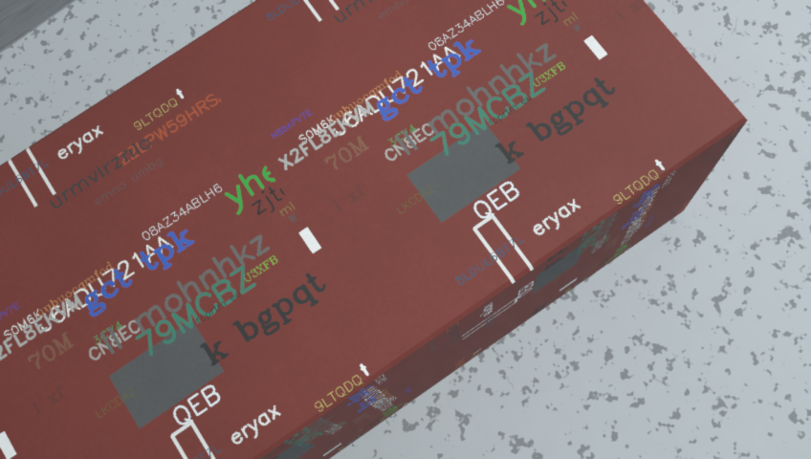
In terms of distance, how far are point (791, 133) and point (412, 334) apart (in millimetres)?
133

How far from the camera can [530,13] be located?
0.653 feet

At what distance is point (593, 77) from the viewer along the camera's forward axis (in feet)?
0.637

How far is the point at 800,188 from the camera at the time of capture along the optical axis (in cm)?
25.2

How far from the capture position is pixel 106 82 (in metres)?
0.276

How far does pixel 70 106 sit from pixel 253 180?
0.107m

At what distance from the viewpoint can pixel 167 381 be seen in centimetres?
18.5

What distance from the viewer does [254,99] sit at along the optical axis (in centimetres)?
19.9

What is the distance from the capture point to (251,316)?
0.187 metres

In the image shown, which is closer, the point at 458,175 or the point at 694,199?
the point at 458,175

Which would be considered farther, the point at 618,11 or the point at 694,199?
the point at 694,199

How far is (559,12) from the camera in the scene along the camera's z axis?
19.9cm

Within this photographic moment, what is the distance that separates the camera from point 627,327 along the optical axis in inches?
9.67

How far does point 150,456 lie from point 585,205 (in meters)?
0.096

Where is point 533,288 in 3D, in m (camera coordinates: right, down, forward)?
(0.028, 0.013, 0.207)

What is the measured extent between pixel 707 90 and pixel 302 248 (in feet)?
0.285

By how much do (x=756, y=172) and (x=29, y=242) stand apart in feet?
0.592

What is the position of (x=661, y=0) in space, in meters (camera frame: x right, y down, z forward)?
(0.072, -0.064, 0.269)

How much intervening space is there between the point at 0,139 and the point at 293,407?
0.477 ft

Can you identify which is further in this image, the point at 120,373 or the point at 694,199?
the point at 694,199

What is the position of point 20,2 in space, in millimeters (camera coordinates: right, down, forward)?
(-501, -295, 1244)
